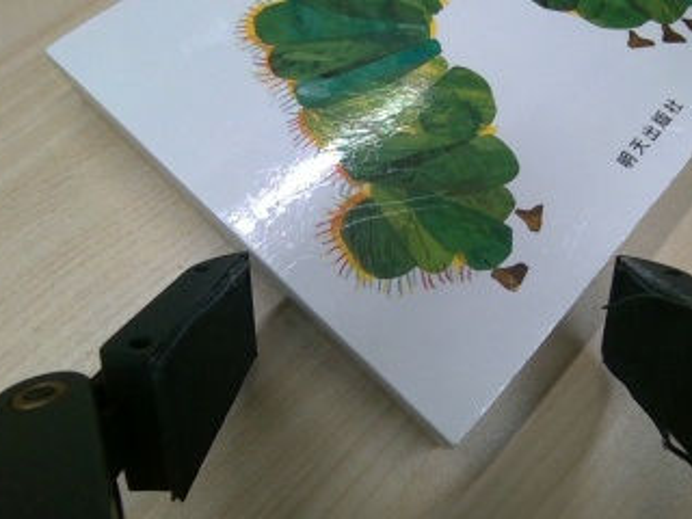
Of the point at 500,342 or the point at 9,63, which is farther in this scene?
the point at 9,63

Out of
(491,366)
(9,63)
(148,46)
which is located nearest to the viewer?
(491,366)

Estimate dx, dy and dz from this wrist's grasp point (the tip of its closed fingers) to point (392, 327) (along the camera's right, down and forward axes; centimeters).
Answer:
(-1.2, 0.5, -2.9)

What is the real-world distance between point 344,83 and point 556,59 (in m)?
0.047

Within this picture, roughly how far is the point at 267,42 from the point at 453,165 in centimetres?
5.0

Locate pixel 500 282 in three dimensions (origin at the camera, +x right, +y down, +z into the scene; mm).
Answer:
(28, 4, 84)

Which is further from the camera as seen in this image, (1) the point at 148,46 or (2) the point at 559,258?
(1) the point at 148,46

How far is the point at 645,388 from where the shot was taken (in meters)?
0.076

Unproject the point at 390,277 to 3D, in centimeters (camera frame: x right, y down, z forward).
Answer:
(0.8, 0.3, 8.6)

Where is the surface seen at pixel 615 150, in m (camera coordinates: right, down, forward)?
(0.055, -0.023, 0.091)

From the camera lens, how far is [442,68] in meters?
0.100

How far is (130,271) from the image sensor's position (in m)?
0.115

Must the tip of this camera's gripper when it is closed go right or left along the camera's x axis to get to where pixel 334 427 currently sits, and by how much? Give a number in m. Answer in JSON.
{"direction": "left", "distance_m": 0.023}

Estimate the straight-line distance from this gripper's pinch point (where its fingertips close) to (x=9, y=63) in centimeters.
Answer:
13.3

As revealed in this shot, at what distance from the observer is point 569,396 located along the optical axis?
0.099m

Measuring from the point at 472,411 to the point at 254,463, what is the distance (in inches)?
1.88

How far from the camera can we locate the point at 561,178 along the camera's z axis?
90mm

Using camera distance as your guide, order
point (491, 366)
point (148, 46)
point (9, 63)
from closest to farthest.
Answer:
point (491, 366)
point (148, 46)
point (9, 63)

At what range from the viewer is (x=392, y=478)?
0.313 feet

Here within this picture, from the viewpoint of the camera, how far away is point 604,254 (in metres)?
0.085

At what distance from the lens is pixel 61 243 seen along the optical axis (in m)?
0.119

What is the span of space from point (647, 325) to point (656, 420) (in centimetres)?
1.6

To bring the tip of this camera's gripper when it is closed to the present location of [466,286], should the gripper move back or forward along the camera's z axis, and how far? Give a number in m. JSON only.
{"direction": "back", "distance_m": 0.028}

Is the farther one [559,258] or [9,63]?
[9,63]

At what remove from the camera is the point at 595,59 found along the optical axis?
9.9 centimetres

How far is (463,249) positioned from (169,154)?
61 mm
